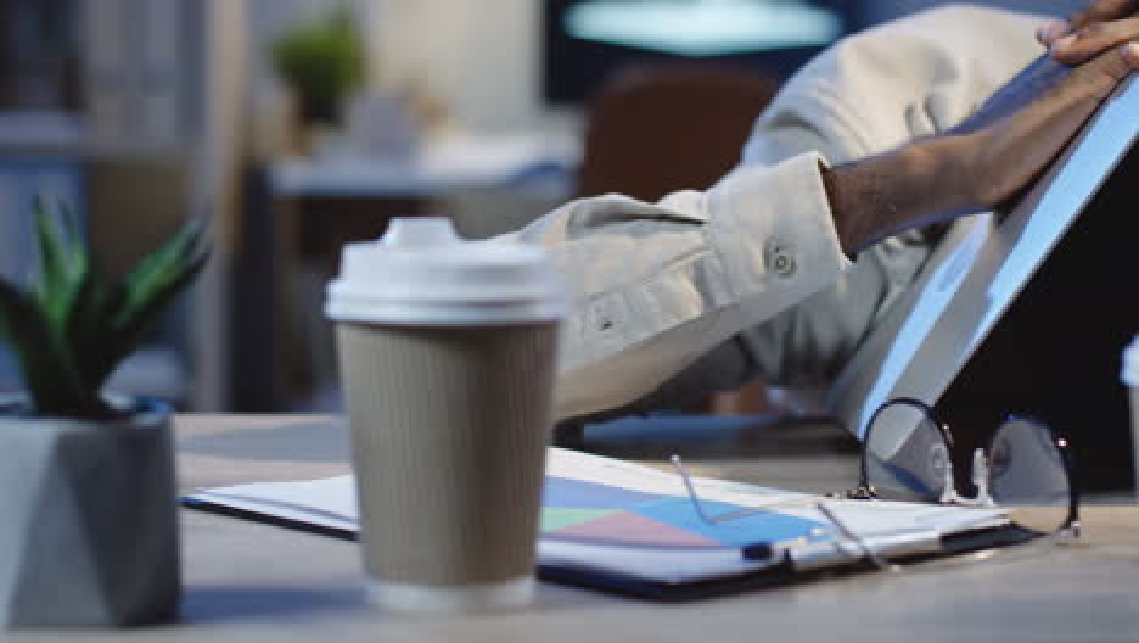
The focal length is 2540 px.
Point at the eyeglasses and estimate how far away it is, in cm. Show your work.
Position in the image: (930, 471)
Opposite edges: (682, 476), (1072, 471)
Span in the image = sqrt((1072 - 682)^2 + (476 - 471)^2) = 390 px
True span: about 16.9 cm
Distance from the camera = focal length * true span / span in the image = 2540 * 16.9 / 390 = 110.1 cm
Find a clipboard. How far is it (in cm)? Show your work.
Position in the image: (665, 529)
Opposite edges: (183, 500), (1030, 537)
Span in the image = sqrt((1030 - 183)^2 + (537 - 500)^2) = 848 px
True span: about 33.2 cm
Distance from the camera = focal length * true span / span in the image = 2540 * 33.2 / 848 = 99.4 cm
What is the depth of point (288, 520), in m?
1.043
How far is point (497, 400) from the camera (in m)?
0.868
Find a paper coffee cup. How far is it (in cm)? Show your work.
Position in the image: (449, 410)
Opposite edges: (439, 220), (453, 605)
Span in the image = sqrt((453 - 439)^2 + (605 - 220)^2) = 385 px
True span: about 13.2 cm
Distance from the camera = focal length * true span / span in the image = 2540 * 13.2 / 385 = 87.1 cm
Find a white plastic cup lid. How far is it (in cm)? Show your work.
Position in the image: (444, 281)
Opposite edges: (339, 276), (563, 286)
Span in the image = sqrt((563 - 339)^2 + (286 - 276)^2) = 224 px
True span: about 7.6 cm
Distance from the camera = focal length * true span / span in the image = 2540 * 7.6 / 224 = 86.2 cm
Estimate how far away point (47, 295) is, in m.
0.861
